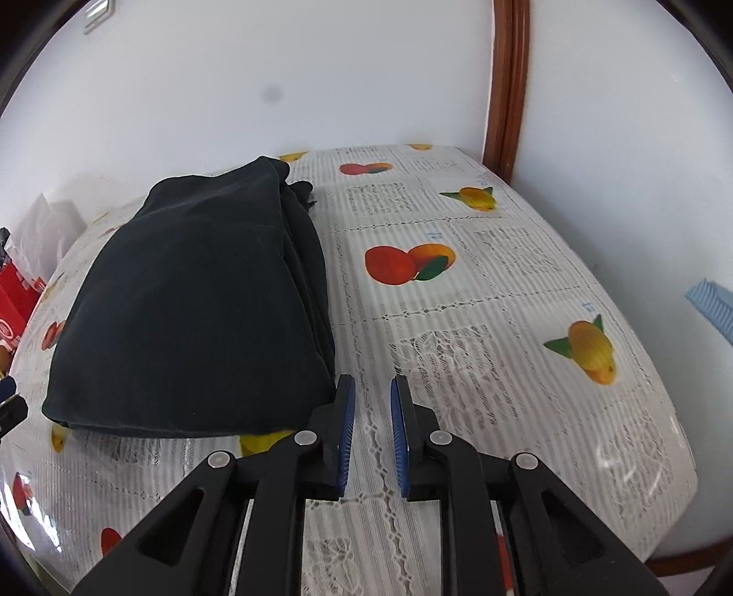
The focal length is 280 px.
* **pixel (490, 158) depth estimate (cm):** 51.3
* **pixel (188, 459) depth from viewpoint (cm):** 13.1
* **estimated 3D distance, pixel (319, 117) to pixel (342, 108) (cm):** 4.6
